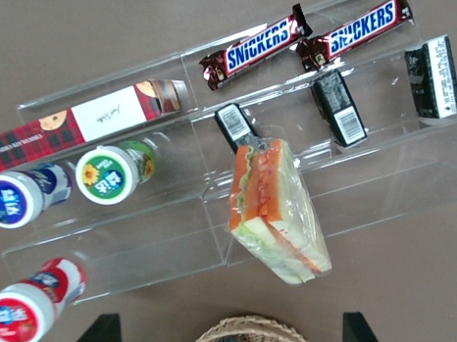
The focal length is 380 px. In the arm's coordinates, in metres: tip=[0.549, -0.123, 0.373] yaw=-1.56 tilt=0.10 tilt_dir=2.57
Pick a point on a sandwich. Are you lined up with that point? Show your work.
Sandwich: at (276, 211)
Going straight down, the gripper lands at: (255, 226)
Error right in the picture ≈ 0.015 m
Error up in the picture ≈ 0.011 m
Picture right, in the arm's axes = (cos(yaw), sin(yaw)) = (cos(-1.56), sin(-1.56)) = (0.011, -1.000)
Picture up, in the arm's axes = (-sin(yaw), cos(yaw)) = (1.000, 0.011)
Move = error right × picture right + error up × picture up = 0.015 × (0.011, -1.000) + 0.011 × (1.000, 0.011) = (0.011, -0.015) m
New position = tip + move = (0.549, -0.123) + (0.011, -0.015) = (0.560, -0.138) m
Distance to move = √(0.011² + (-0.015)²) = 0.019 m
Lined up (within 0.02 m)? 0.019 < 0.02, so yes
